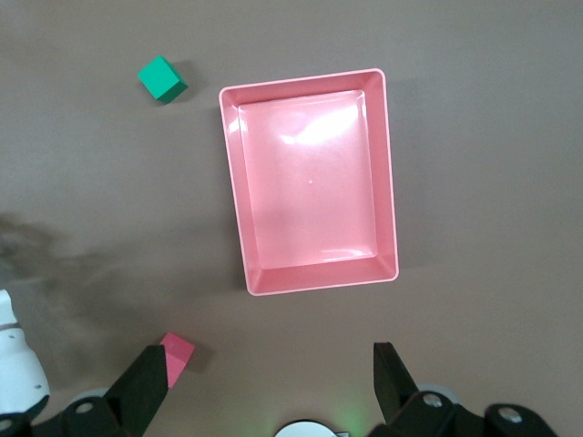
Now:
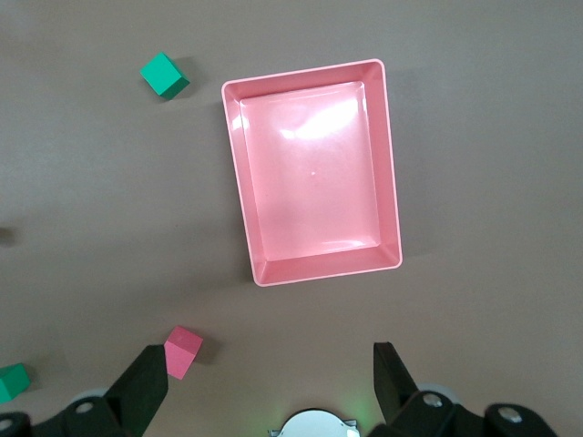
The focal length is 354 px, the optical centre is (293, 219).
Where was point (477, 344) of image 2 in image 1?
[474, 359]
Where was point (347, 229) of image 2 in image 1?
[344, 239]
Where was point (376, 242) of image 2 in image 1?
[373, 253]
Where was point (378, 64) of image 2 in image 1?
[379, 73]
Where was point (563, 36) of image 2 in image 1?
[566, 50]
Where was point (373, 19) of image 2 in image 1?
[374, 28]
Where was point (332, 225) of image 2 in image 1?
[329, 234]
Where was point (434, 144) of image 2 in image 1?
[434, 155]
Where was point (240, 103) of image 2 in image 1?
[238, 109]
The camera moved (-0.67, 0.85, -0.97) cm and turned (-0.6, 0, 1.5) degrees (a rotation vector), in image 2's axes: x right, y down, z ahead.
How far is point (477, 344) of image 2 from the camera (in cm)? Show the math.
In image 1: (474, 359)
Lens distortion: small
Corrected for the turn = (474, 359) rotated by (0.6, 0, -1.5) degrees = (477, 350)
Disparity in y = 350 - 344 = 6 px, too small to triangulate
Estimated depth ≈ 70.2 cm
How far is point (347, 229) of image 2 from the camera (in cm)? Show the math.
In image 1: (344, 239)
Lens distortion: small
Corrected for the turn = (344, 239) rotated by (0.6, 0, -1.5) degrees = (344, 234)
Disparity in y = 234 - 229 = 5 px, too small to triangulate
Estimated depth ≈ 65.5 cm
